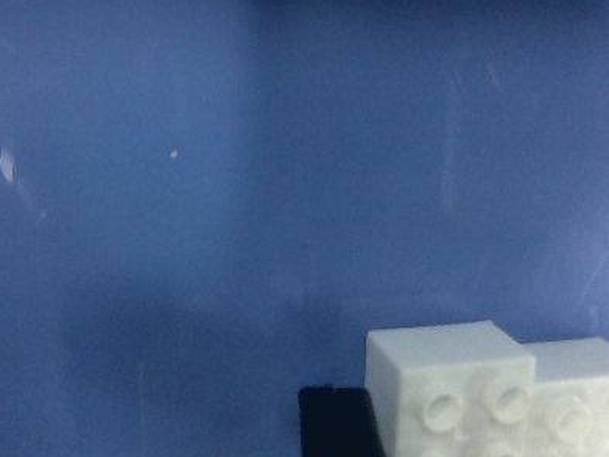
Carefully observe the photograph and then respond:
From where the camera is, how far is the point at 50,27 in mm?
130

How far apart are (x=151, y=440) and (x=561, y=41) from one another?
0.127 meters

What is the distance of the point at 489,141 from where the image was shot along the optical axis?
6.44 inches

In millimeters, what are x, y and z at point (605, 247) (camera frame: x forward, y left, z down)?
(181, -74, 4)

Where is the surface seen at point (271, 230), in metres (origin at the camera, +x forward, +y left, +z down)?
(0.155, 0.007, 0.000)

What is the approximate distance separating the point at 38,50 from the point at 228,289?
0.062 m

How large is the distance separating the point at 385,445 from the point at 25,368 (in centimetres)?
7.7

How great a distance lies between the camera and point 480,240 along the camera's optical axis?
17.0 cm

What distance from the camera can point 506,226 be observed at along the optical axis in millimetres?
172

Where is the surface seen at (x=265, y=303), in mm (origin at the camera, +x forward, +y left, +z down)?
(159, 9, 16)

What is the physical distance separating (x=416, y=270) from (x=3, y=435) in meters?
0.095

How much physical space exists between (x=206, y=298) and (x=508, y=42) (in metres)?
0.086

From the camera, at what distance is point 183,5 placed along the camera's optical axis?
136 millimetres

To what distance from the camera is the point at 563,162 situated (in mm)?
171

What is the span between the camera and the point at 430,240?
16.7cm

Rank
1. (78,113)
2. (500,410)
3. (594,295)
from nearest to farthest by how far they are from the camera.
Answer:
(78,113) < (500,410) < (594,295)

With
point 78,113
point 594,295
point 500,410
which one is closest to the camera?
point 78,113

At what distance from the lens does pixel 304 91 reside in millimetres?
148

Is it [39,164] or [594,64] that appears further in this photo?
[594,64]

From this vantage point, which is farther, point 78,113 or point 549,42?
point 549,42

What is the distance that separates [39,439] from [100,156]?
0.201ft

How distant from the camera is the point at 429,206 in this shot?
16.4 cm
